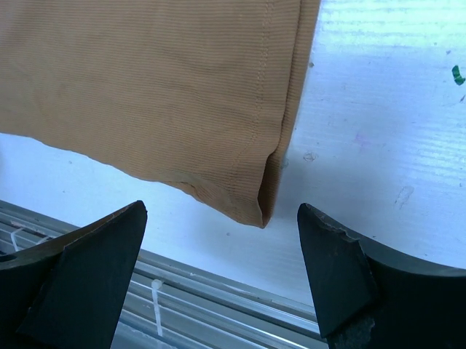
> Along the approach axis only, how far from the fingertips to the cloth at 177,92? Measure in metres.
0.073
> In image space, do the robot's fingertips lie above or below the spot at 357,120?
below
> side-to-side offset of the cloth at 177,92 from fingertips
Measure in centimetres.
2.9 to the left
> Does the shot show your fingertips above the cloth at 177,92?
no
